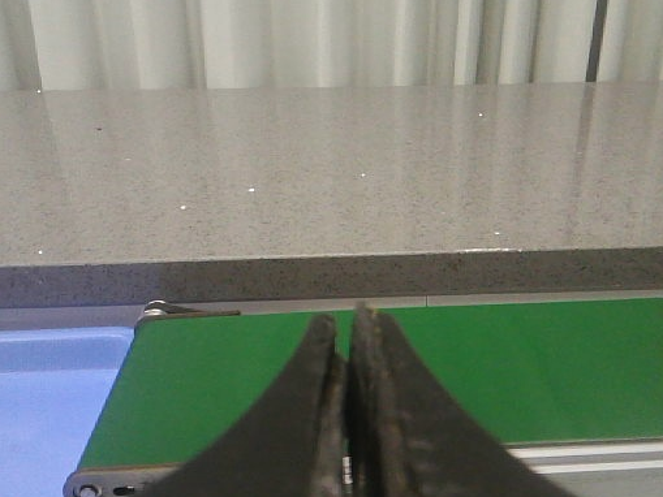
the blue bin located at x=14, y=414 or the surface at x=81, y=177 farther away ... The surface at x=81, y=177.
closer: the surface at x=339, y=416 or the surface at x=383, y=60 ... The surface at x=339, y=416.
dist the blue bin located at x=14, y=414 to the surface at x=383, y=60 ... 0.820 m.
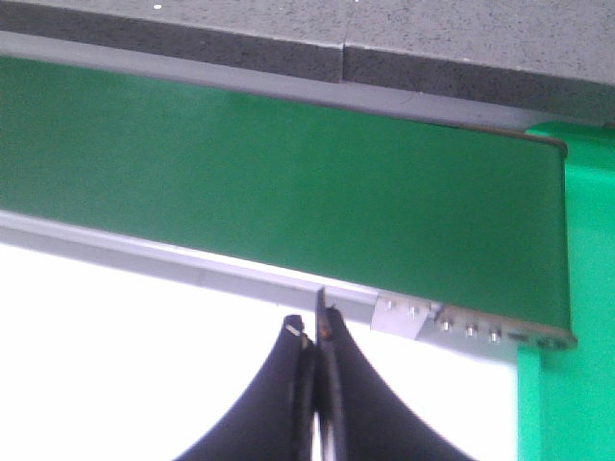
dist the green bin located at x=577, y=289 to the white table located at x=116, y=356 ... 0.349 m.
